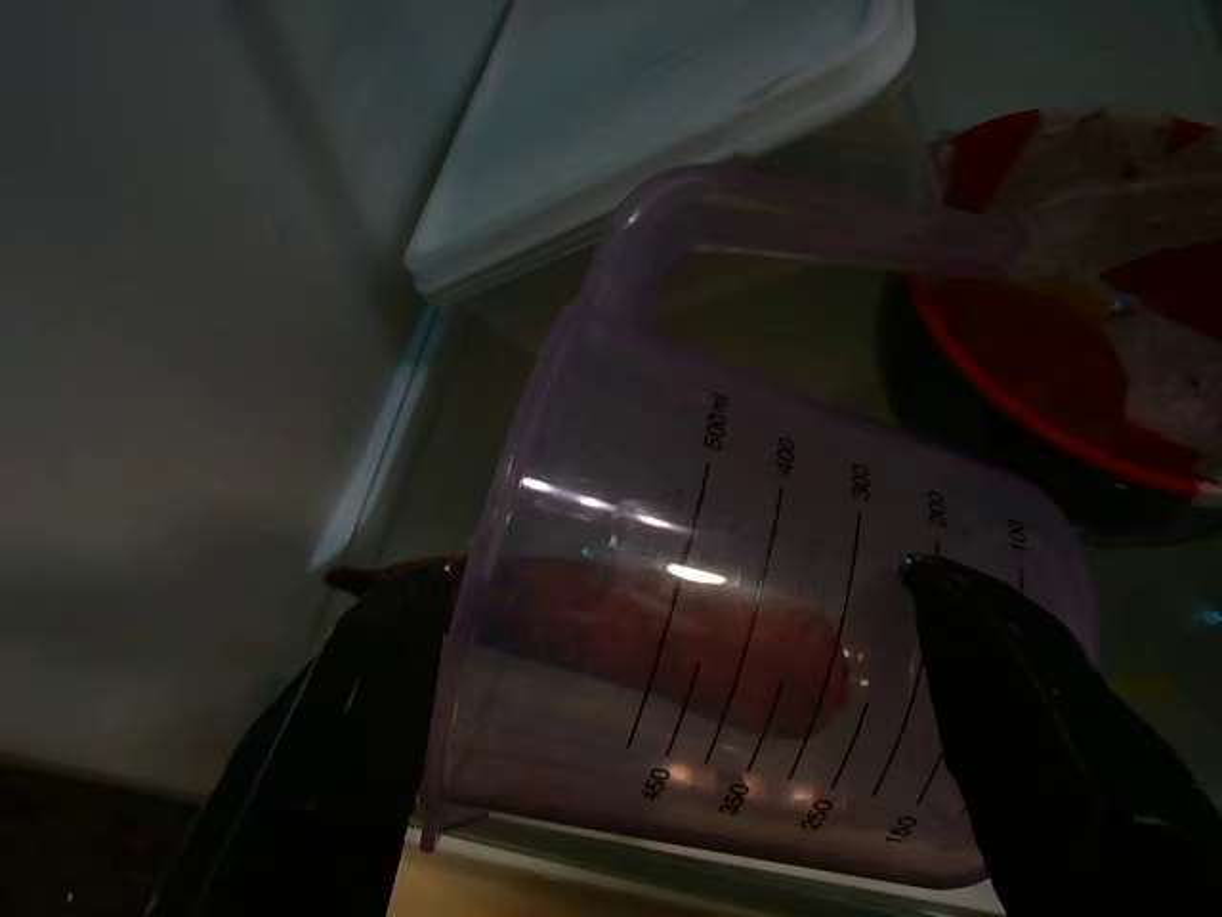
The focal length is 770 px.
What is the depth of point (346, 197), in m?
0.19
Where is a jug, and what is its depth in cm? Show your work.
Pixel: (680, 663)
Edges: (492, 493), (1089, 578)
Span in the image = sqrt((1089 - 492)**2 + (578 - 493)**2) = 603 px
Real span ~ 9.3 cm
Depth = focal length * real span / span in the image = 770 * 9.3 / 603 = 11.9 cm
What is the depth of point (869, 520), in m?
0.12
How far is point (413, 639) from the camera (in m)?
0.09
